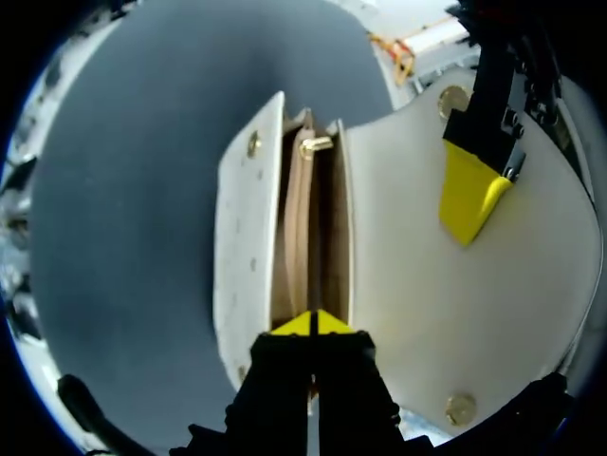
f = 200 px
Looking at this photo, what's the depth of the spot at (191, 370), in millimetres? 163 mm.
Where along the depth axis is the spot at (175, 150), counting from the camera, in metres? 0.169 m.
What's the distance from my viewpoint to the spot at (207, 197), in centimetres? 19.1 cm.
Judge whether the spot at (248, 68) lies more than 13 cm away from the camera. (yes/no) Yes.
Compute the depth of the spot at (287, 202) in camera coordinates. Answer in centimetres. 10.8 cm.
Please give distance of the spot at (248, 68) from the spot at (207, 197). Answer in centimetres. 21.0 cm.
